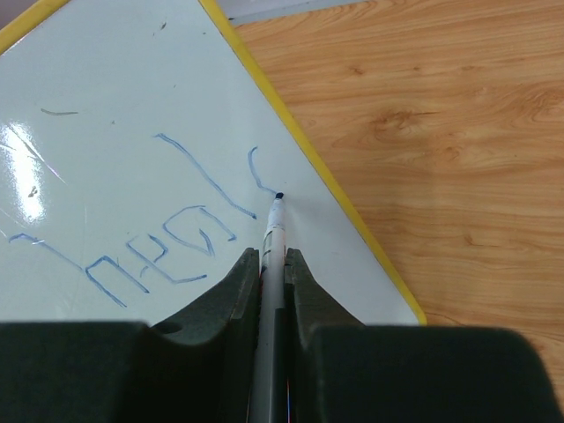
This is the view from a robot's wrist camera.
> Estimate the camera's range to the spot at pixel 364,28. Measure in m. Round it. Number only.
0.38
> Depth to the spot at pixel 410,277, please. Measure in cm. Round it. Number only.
29
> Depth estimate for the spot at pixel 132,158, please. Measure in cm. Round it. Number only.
16
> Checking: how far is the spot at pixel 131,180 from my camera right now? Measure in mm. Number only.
161
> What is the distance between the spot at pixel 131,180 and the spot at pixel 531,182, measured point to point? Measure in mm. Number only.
284
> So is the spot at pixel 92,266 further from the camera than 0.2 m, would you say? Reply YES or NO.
NO
